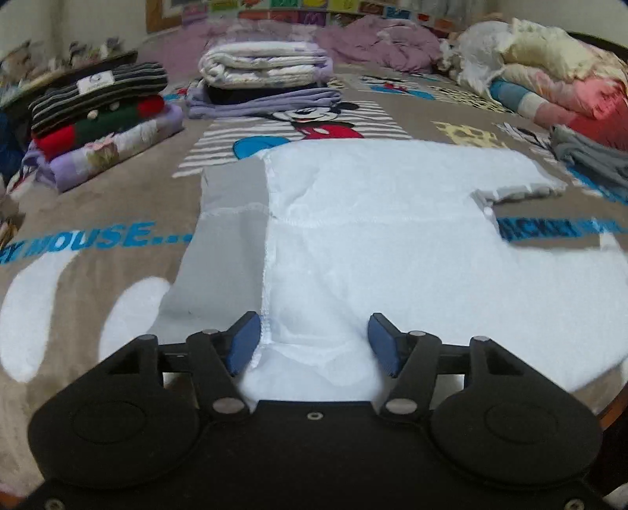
Input: Work out whether pixel (328, 21) or pixel (241, 338) is the more distant one. Answer in JSON.
Output: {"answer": "pixel (328, 21)"}
Input: Guess how far pixel (304, 246) is from the lens. (Unit: centimetres) Answer in JSON.
Output: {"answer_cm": 17.3}
Input: The brown Mickey Mouse blanket at (98, 204) and pixel (348, 117): which is further from the camera? Answer in JSON.
Output: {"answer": "pixel (348, 117)"}
